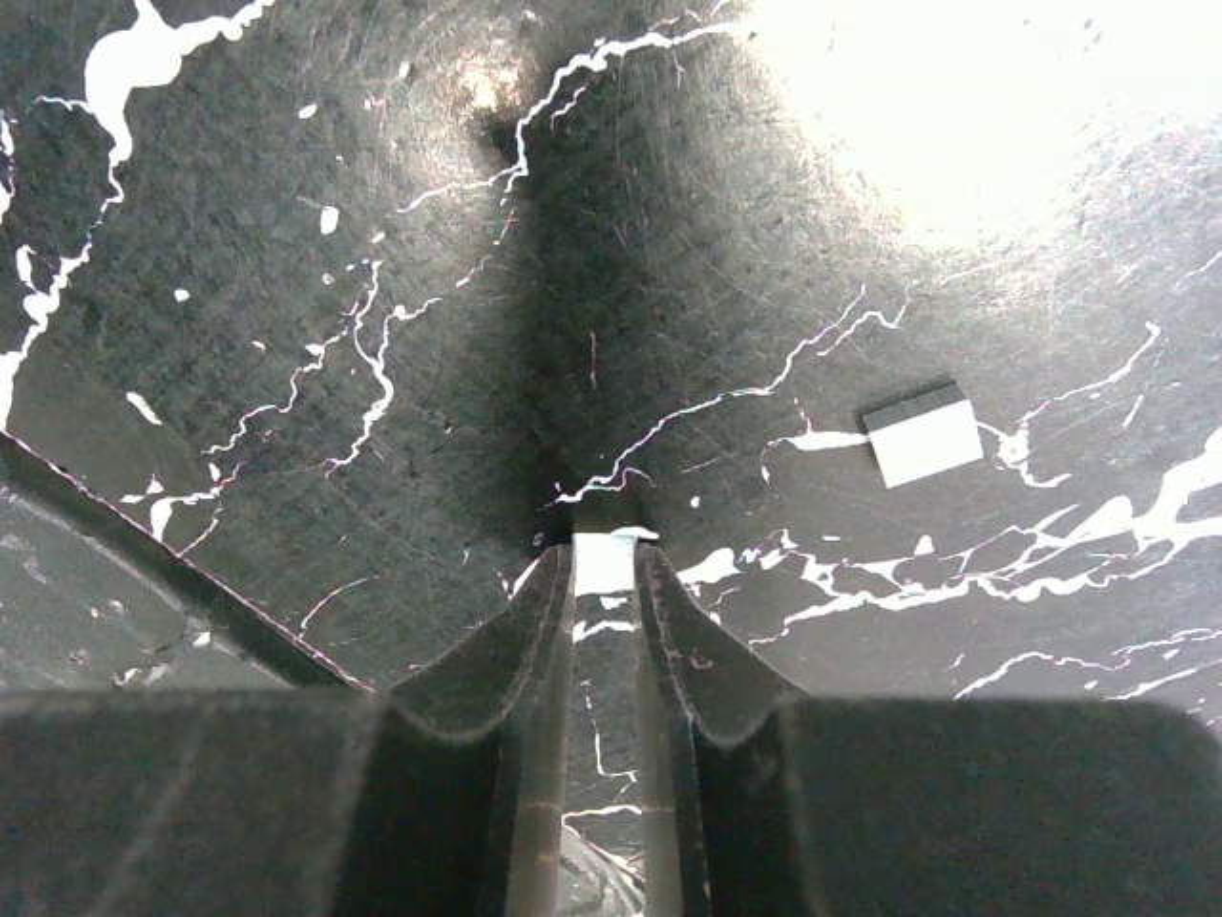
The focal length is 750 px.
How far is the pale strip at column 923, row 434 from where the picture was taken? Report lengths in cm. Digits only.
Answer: 12.5
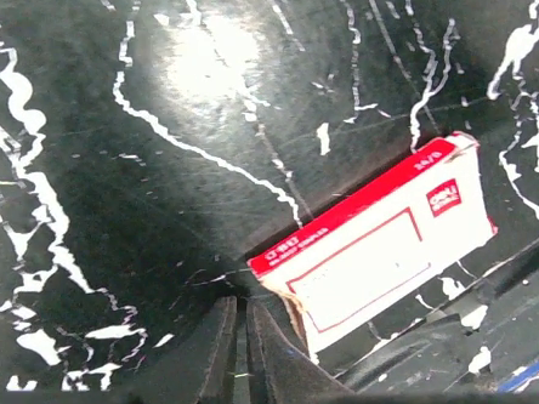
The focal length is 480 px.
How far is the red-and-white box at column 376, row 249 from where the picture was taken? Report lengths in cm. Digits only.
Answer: 14.1
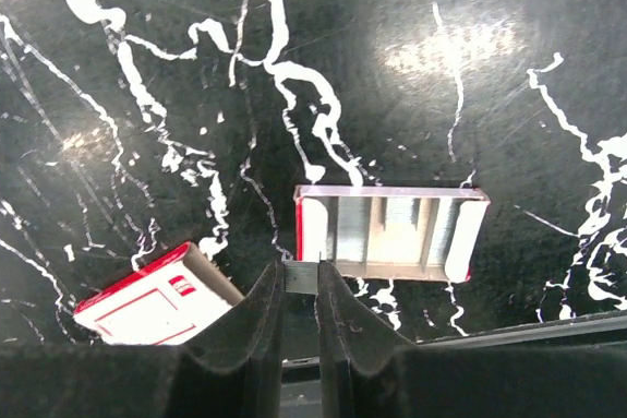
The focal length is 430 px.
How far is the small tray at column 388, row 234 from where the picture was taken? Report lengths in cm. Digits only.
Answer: 17.2
